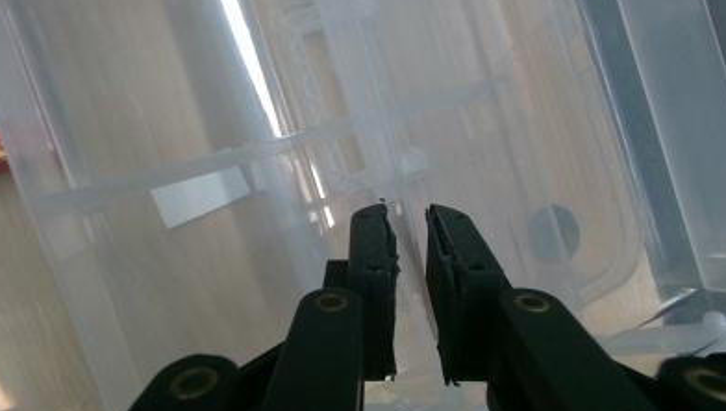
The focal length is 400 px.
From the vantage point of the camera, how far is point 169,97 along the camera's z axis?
0.790ft

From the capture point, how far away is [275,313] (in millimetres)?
246

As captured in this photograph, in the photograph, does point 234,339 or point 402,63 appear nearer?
point 234,339

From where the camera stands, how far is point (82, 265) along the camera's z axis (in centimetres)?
22.3

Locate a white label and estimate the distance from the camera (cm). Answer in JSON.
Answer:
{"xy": [200, 195], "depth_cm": 24.1}

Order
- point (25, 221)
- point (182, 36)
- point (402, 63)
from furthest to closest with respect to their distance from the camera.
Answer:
point (402, 63) > point (182, 36) > point (25, 221)

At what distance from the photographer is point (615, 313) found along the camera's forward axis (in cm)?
31.3

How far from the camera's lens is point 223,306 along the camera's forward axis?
23.9 centimetres

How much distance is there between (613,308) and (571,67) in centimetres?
19.6

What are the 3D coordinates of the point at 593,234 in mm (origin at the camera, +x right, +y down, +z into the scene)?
(187, 23, 320)

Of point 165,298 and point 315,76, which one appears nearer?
point 165,298

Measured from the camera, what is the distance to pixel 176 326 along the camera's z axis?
0.231 metres

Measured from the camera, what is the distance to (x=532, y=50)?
1.024 ft

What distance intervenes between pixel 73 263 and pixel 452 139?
0.247 meters

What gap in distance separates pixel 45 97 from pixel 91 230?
76 mm

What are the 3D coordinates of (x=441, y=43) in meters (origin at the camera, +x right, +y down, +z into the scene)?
(0.057, -0.118, 0.293)

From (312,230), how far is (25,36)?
7.44 inches

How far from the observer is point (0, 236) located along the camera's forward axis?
0.214m
